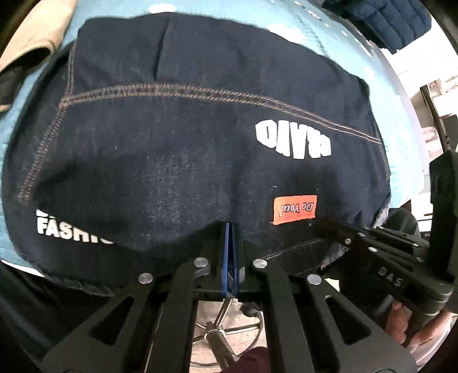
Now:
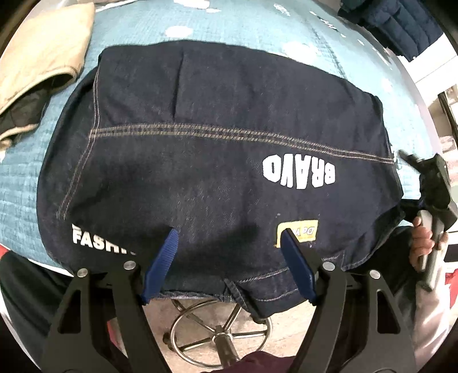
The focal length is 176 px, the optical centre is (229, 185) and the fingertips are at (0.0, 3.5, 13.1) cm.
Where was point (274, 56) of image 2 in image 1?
[261, 30]
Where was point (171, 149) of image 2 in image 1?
[151, 113]
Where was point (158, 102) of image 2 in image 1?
[138, 64]
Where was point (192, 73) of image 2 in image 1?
[177, 38]
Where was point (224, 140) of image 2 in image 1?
[212, 101]
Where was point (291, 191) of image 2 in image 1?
[288, 161]
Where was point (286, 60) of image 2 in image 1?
[273, 35]
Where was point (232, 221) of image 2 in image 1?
[222, 194]
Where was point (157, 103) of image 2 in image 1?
[137, 65]
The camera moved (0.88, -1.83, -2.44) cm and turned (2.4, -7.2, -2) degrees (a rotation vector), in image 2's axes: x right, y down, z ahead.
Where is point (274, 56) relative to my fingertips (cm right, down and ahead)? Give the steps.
Match in image 1: (261, 30)
Lens distortion: too large to triangulate
Depth: about 17.9 cm
Right of the camera: about 5.9 cm
Down from the camera: about -16.9 cm
Offset = (right, down, depth) - fingertips = (5.9, -16.9, 17.9) - (0.0, 3.5, 13.1) = (5.9, -20.4, 4.8) cm
Between the fingers? no
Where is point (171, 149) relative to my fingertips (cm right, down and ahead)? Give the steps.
Match in image 1: (151, 113)
Lens distortion: too large to triangulate
Depth: about 13.8 cm
Right of the camera: about -4.8 cm
Down from the camera: about -3.0 cm
Offset = (right, down, depth) - fingertips = (-4.8, -3.0, 13.8) - (0.0, 3.5, 13.1) = (-4.8, -6.5, 0.7) cm
Between the fingers? no
